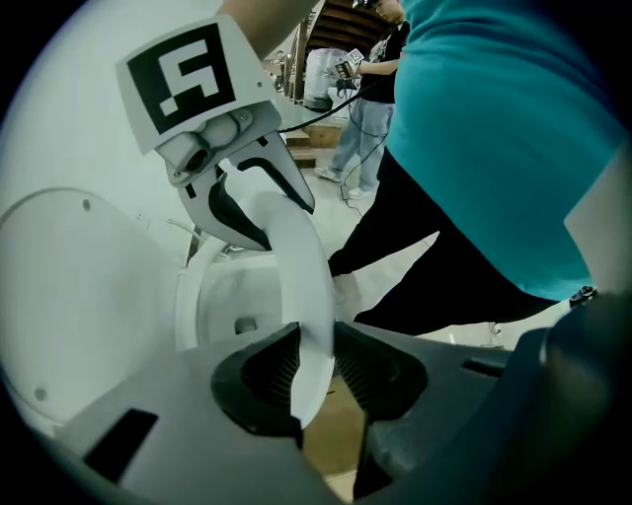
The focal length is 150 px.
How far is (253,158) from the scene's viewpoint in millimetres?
110

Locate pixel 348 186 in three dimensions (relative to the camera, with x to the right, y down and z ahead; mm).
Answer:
(279, -585, 1276)

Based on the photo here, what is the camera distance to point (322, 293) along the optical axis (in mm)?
109

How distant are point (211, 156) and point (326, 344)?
16.7 cm

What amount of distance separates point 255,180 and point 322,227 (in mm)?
574

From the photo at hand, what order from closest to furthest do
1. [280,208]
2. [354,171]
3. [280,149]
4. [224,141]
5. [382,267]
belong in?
[224,141], [280,149], [280,208], [382,267], [354,171]

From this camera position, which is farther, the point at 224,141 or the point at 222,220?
the point at 222,220

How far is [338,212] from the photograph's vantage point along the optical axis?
43.14 inches

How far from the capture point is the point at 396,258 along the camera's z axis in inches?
38.01

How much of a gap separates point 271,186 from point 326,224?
493 millimetres

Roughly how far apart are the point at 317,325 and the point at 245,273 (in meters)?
0.39

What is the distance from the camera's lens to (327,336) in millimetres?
99

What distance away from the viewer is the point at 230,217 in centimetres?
13.5

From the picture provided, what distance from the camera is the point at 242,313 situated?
0.50 meters

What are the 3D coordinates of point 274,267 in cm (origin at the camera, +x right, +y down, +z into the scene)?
(-12.9, 5.0, 43.2)

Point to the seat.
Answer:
(300, 266)

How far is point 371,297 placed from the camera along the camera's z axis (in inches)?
32.36

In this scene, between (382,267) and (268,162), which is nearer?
(268,162)
